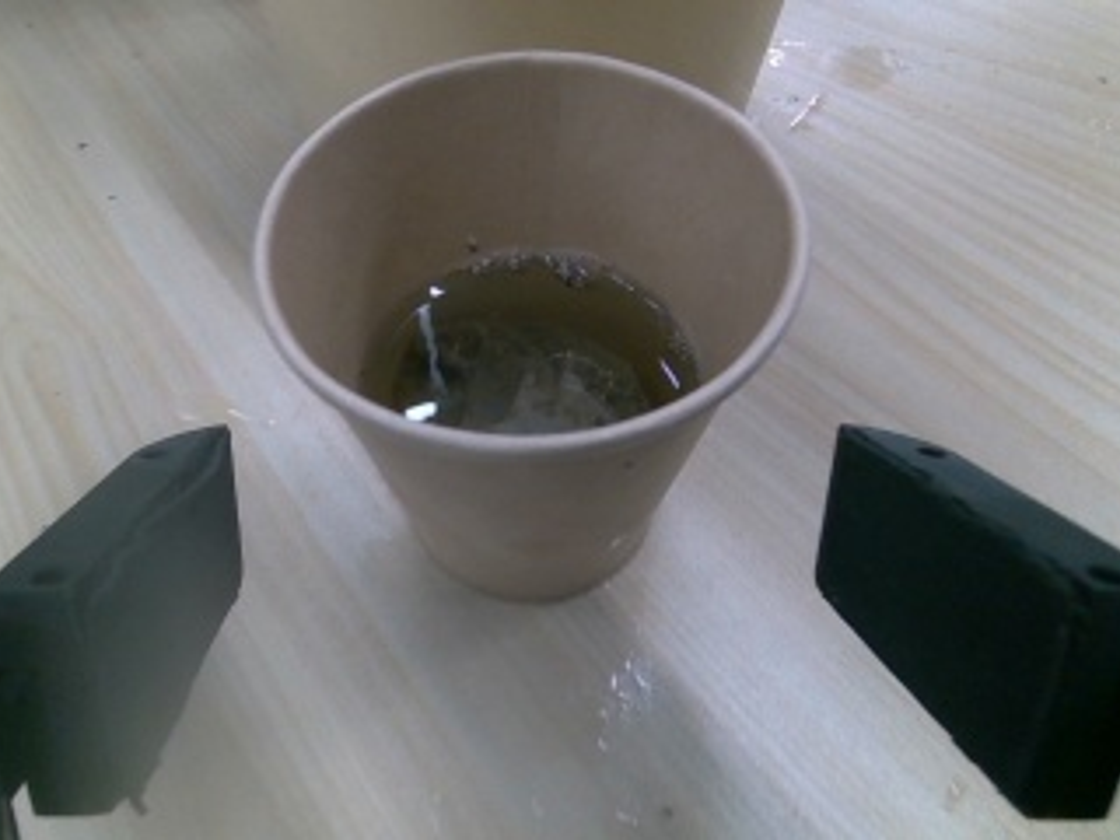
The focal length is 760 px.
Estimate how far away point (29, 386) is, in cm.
19.9
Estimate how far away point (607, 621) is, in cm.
15.4
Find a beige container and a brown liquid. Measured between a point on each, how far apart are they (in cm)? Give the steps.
Beige container: pixel (519, 148), depth ≈ 13.2 cm
Brown liquid: pixel (530, 348), depth ≈ 14.1 cm
Offset in the image plane ≈ 3.4 cm
Depth offset = 14.1 − 13.2 = 0.9 cm
Straight-line distance = √(offset in the image plane² + depth offset²) = √(3.4² + 0.9²) = 3.5 cm
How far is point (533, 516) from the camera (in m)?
0.10
